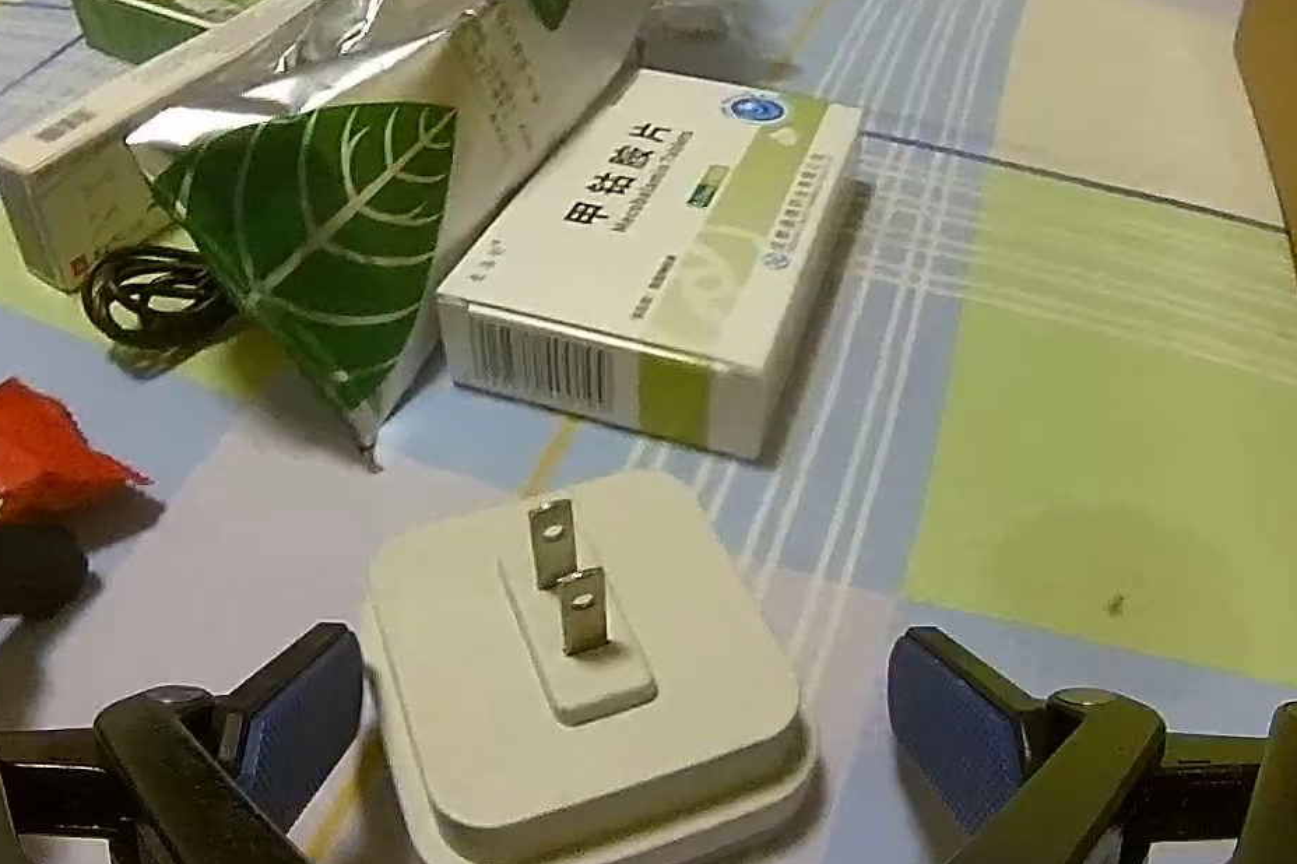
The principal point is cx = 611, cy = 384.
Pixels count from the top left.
Question: What is the position of the white plug in centimeters, measured from the camera along the axes x right, y down, z forward?
Answer: (-0.4, 3.6, 12.4)

